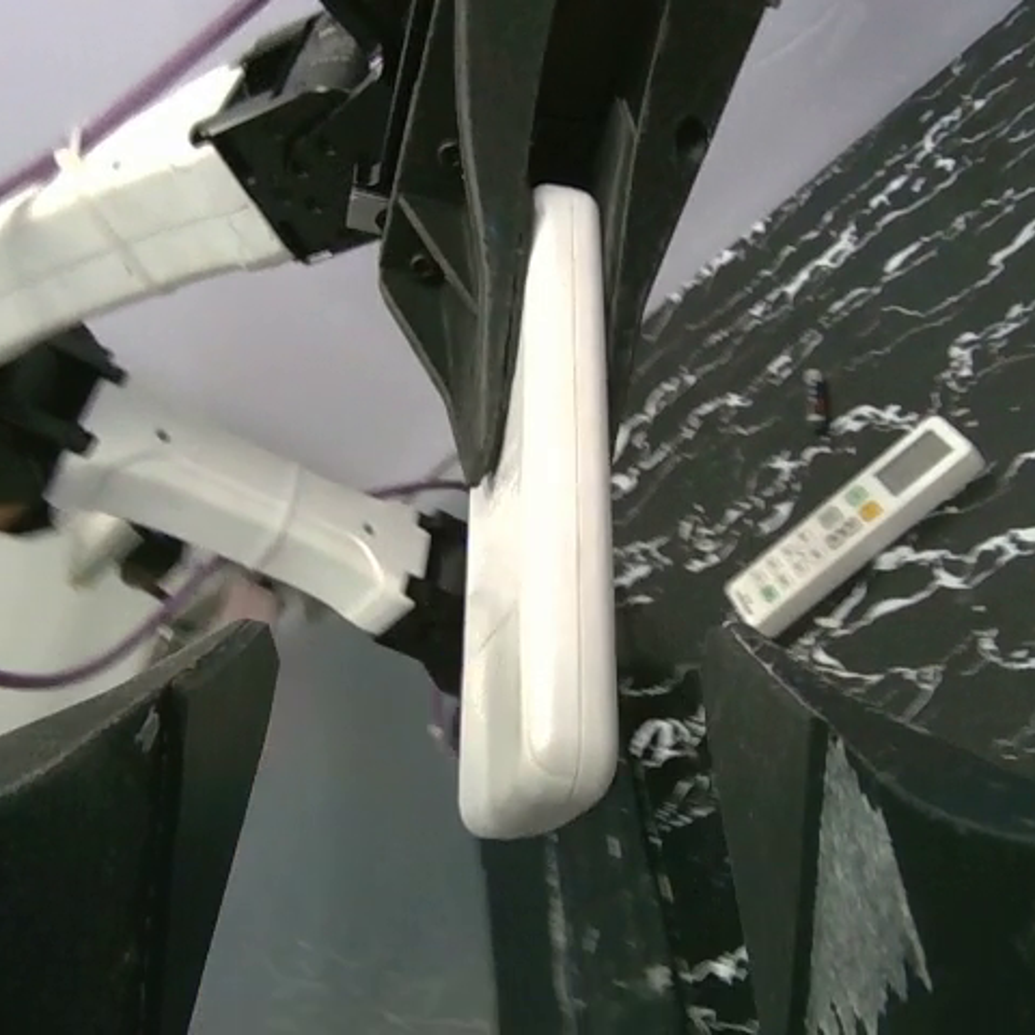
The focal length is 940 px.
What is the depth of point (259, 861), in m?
0.789
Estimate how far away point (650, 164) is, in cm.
20.0
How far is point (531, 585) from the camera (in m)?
0.159
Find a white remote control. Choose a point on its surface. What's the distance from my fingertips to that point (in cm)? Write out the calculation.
Where the fingertips would meet: at (482, 638), depth: about 14.9 cm
White remote control: at (915, 479), depth: about 48.8 cm
Ahead = object depth - fingertip depth = 48.8 - 14.9 = 33.9 cm
Right of the fingertips: about 20.8 cm
Down from the fingertips: about -4.2 cm
Total distance = sqrt(ahead^2 + right^2 + down^2) = sqrt(33.9^2 + 20.8^2 + (-4.2)^2) = 40.0 cm
